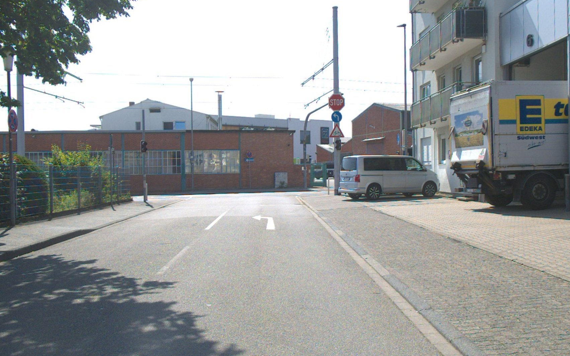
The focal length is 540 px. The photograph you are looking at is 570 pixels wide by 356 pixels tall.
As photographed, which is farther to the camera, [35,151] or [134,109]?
[134,109]

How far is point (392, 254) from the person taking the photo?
31.2 ft

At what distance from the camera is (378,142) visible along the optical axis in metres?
65.9

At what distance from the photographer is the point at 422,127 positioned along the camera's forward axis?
2950 centimetres

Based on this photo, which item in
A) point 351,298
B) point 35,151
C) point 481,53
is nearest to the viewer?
point 351,298

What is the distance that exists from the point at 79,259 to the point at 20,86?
2001 cm

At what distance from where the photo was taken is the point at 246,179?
161 ft

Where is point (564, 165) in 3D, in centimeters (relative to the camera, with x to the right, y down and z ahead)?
(823, -36, 1581)

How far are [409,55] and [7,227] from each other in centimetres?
1985

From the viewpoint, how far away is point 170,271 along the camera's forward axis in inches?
323

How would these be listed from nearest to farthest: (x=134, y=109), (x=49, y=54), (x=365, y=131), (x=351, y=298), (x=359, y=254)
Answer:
(x=351, y=298) → (x=359, y=254) → (x=49, y=54) → (x=134, y=109) → (x=365, y=131)

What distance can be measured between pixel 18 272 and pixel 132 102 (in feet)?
200

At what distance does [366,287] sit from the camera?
720 cm

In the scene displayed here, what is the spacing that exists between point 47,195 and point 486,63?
16.5m

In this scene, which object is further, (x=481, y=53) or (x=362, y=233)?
(x=481, y=53)

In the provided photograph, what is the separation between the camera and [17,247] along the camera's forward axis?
10.9 meters

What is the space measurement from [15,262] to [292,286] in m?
5.46

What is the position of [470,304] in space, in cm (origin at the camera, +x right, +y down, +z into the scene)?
(207, 134, 602)

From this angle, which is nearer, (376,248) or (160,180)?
(376,248)

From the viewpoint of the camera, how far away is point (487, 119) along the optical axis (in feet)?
51.3

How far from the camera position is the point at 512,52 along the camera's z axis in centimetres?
1914

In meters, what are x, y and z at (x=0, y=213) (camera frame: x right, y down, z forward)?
(-7.62, 0.89, 14.50)

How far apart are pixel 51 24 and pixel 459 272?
8193mm
